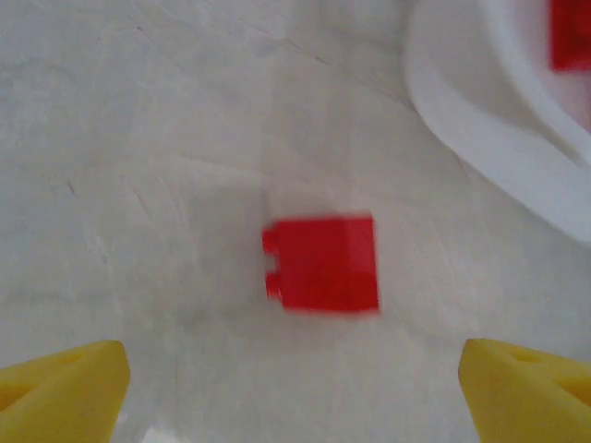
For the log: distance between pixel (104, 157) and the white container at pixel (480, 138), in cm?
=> 14.6
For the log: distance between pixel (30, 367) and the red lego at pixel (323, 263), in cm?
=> 7.9
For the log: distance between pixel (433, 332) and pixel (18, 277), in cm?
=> 16.1
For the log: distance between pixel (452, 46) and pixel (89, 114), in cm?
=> 14.5
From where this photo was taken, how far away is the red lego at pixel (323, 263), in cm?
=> 11.6
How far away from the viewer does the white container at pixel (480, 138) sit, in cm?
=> 14.6
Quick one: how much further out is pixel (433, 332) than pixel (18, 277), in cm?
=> 2.6
